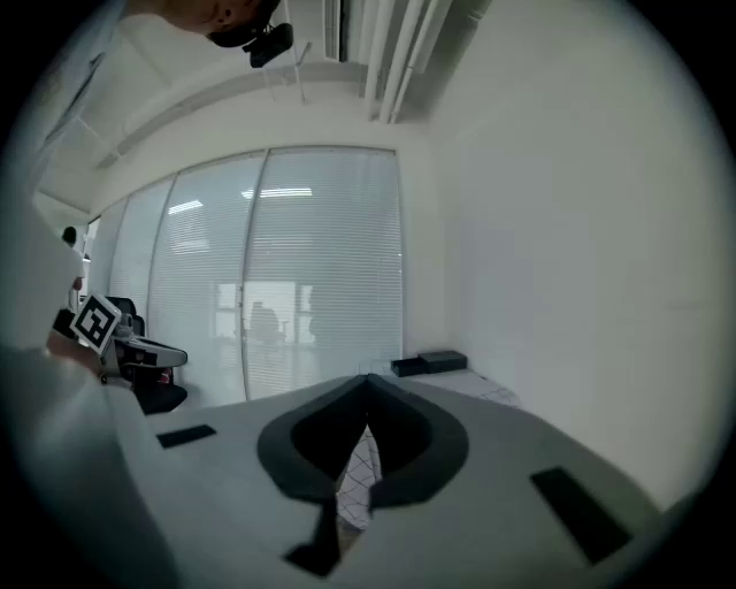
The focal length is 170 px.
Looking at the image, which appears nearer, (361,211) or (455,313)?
(455,313)

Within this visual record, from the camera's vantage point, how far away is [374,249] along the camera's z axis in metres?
1.083

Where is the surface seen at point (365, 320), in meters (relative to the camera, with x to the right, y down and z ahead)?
(-0.022, 0.170, 1.046)

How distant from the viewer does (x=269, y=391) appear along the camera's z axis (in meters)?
0.942

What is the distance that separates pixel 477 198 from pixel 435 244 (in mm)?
414

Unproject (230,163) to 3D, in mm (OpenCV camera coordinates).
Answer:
(-1133, -1057, 1004)

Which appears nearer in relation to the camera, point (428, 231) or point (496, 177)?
point (496, 177)

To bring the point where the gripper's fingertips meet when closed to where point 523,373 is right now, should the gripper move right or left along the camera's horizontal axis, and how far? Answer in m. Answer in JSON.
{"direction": "right", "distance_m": 0.573}

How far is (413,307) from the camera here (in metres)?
1.060

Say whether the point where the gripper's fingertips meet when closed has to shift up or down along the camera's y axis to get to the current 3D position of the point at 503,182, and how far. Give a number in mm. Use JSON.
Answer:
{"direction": "up", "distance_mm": 527}

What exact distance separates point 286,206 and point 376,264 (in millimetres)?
719

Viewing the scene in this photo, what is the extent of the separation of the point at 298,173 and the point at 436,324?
1423 millimetres

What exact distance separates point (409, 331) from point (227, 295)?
119.8 cm

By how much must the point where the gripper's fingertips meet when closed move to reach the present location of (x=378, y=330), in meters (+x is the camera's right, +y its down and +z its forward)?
(0.070, 0.182, 0.945)

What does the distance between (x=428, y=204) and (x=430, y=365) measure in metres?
1.051

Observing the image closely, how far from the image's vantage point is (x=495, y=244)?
2.157ft

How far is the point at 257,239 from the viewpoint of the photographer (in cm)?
99.6

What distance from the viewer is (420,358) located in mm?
893

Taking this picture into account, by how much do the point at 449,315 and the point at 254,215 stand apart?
1.443 meters

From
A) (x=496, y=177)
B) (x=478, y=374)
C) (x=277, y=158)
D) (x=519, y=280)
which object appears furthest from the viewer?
(x=277, y=158)

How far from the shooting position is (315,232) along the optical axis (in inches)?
41.15

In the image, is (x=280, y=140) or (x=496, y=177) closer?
(x=496, y=177)

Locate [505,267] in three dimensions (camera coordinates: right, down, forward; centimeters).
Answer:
(56.2, -10.3, 60.4)

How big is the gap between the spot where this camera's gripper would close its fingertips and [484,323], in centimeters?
82.5

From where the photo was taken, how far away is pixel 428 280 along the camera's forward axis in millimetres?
1084

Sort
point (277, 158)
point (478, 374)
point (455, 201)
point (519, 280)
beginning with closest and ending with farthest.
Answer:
1. point (519, 280)
2. point (478, 374)
3. point (455, 201)
4. point (277, 158)

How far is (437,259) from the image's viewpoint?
1101 millimetres
